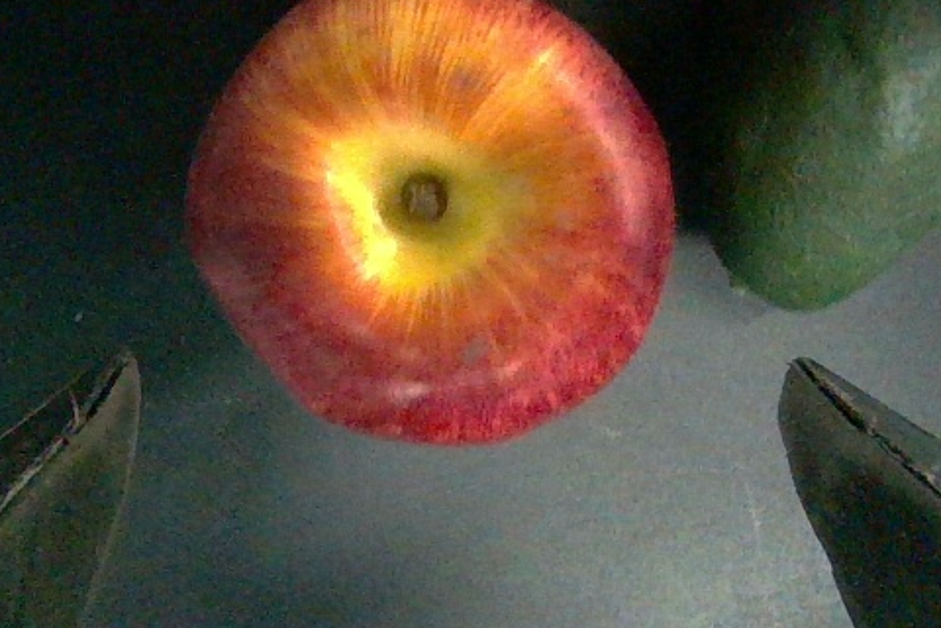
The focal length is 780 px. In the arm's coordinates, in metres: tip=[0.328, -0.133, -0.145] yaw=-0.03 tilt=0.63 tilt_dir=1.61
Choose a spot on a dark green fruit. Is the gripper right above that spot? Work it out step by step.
Dark green fruit: pixel (875, 61)
Going straight down, the gripper lands at: (453, 377)
Gap right in the picture: about 0.066 m
Gap up in the picture: about 0.048 m
Picture right, in the arm's axes = (cos(yaw), sin(yaw)) = (cos(-0.03), sin(-0.03)) = (1.000, -0.030)
Picture up, in the arm's axes = (-sin(yaw), cos(yaw)) = (0.030, 1.000)
Move = gap right * picture right + gap up * picture up = 0.066 * (1.000, -0.030) + 0.048 * (0.030, 1.000) = (0.067, 0.046) m
Goal = tip + move = (0.328, -0.133) + (0.067, 0.046) = (0.395, -0.087) m
Distance to move = sqrt(0.067^2 + 0.046^2) = 0.081 m
Lined up (within 0.02 m)? 0.081 >= 0.02, so no
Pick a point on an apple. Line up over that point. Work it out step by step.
Apple: pixel (432, 201)
Going straight down, the gripper lands at: (453, 377)
Gap right in the picture: about -0.004 m
Gap up in the picture: about 0.024 m
Picture right, in the arm's axes = (cos(yaw), sin(yaw)) = (cos(-0.03), sin(-0.03)) = (1.000, -0.030)
Picture up, in the arm's axes = (-sin(yaw), cos(yaw)) = (0.030, 1.000)
Move = gap right * picture right + gap up * picture up = -0.004 * (1.000, -0.030) + 0.024 * (0.030, 1.000) = (-0.003, 0.024) m
Goal = tip + move = (0.328, -0.133) + (-0.003, 0.024) = (0.325, -0.109) m
Distance to move = sqrt((-0.003)^2 + 0.024^2) = 0.024 m
Lined up before the move (within 0.02 m)? 0.024 >= 0.02, so no
